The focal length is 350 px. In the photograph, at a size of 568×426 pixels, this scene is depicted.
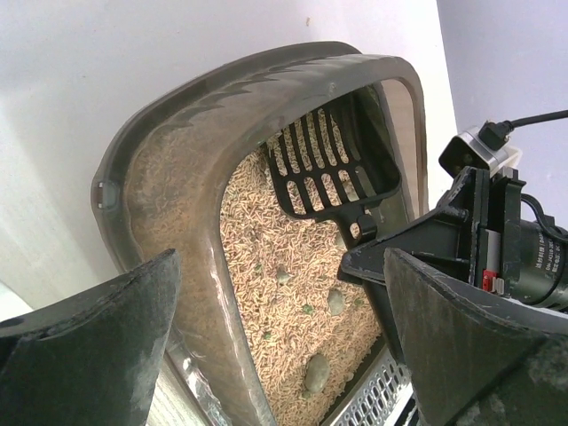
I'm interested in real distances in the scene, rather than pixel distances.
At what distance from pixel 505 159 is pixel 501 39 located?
1.236 ft

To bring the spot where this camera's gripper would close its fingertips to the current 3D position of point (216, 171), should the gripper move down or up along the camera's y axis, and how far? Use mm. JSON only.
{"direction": "up", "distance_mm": 36}

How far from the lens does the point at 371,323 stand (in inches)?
15.78

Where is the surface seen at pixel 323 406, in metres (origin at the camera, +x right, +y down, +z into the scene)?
(0.037, 0.197, 0.349)

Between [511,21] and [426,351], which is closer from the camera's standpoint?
[426,351]

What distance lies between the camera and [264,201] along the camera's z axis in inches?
11.30

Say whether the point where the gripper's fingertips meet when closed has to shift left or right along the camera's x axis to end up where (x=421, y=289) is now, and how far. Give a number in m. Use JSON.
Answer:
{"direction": "right", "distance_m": 0.045}

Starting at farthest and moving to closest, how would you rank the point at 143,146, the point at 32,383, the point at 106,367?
the point at 143,146 → the point at 106,367 → the point at 32,383

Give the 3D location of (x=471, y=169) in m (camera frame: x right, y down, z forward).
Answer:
(0.135, -0.032, 0.250)

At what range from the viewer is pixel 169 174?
15.9cm

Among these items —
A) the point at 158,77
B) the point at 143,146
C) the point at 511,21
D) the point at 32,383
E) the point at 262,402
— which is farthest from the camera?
the point at 511,21

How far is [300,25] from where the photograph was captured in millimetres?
321

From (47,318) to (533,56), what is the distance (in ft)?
2.18

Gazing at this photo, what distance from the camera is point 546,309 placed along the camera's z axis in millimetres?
233

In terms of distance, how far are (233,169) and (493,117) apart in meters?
0.61

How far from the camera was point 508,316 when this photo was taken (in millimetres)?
75

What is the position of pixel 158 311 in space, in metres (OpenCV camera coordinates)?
(-0.046, 0.035, 0.123)

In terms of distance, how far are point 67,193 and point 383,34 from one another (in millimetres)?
380

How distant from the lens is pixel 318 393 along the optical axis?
335 millimetres

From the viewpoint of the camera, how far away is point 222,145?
6.04 inches

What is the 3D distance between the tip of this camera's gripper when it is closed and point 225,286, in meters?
0.04

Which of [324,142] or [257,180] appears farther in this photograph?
[324,142]

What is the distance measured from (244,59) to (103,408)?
7.25 inches

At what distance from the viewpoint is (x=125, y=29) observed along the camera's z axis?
0.727 ft

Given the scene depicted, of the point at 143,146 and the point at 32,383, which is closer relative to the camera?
the point at 32,383

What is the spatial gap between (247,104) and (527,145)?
0.60 m

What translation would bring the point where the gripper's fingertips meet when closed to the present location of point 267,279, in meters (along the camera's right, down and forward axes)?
(-0.014, 0.035, 0.136)
